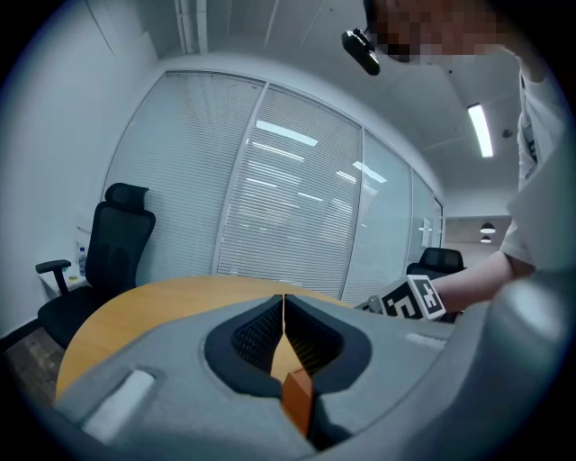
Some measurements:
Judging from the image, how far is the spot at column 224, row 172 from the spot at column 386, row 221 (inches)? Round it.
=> About 67 in
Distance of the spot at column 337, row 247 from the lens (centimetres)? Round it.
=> About 115 cm
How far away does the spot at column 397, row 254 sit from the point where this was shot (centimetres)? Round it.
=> About 144 cm
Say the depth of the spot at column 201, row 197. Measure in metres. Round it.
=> About 0.84 m
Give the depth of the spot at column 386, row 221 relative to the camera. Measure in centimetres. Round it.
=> About 135 cm
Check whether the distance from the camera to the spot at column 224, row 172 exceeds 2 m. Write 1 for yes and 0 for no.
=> 0
